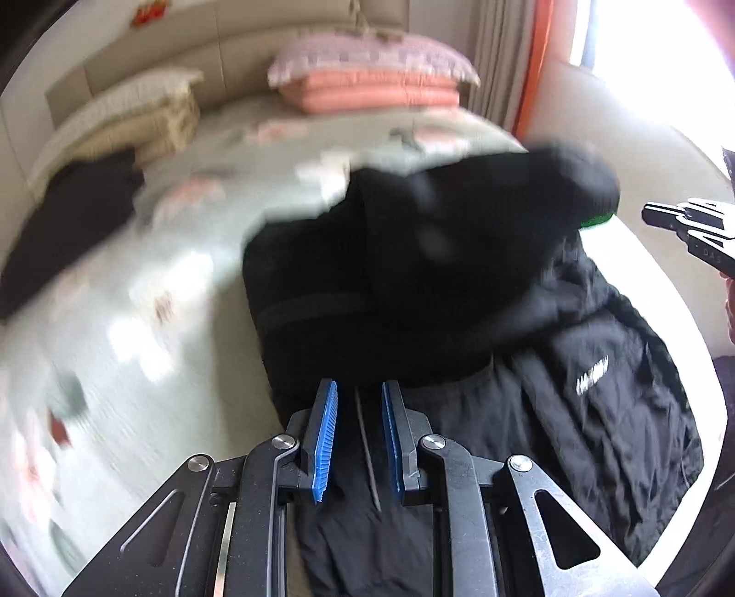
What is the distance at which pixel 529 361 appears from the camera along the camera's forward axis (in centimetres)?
23.9

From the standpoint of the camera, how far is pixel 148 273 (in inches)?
13.89

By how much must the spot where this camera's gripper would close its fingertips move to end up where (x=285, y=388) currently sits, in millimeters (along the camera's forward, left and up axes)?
(80, 60, -25)

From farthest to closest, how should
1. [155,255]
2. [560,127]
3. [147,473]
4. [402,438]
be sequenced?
[560,127] > [155,255] > [147,473] > [402,438]

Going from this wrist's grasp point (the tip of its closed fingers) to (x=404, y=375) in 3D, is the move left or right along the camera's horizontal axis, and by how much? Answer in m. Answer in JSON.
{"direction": "right", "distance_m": 0.034}

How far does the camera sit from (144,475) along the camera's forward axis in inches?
7.40

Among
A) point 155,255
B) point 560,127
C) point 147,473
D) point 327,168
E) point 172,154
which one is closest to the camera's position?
point 147,473

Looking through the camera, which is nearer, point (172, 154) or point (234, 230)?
point (234, 230)

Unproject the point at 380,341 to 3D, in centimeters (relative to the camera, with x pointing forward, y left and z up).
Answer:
(22.5, -1.4, -2.4)

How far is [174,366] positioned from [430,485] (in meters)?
0.308

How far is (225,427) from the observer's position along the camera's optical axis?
233 millimetres

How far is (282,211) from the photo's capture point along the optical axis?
1.373ft

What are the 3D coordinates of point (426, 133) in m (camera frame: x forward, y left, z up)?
(0.645, -0.176, 0.487)

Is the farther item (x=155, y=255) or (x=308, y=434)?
(x=155, y=255)

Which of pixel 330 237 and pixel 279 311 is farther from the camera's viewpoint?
pixel 330 237

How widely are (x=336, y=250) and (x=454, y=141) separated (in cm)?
58.7

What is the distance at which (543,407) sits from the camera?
209 millimetres

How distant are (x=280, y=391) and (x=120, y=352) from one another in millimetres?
263

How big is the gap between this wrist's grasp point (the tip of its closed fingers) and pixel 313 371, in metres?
0.092

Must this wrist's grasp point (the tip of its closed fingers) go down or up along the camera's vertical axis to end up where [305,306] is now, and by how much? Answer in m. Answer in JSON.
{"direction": "up", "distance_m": 0.039}

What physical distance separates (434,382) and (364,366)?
0.206ft

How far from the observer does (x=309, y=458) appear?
7.0 cm

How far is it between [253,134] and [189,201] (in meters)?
0.375

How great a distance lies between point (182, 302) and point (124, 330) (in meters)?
0.106

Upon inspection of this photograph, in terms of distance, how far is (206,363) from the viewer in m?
0.271

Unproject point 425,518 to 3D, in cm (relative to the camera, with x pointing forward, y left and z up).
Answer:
(17.0, -4.8, -15.7)

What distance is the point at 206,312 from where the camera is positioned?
0.310m
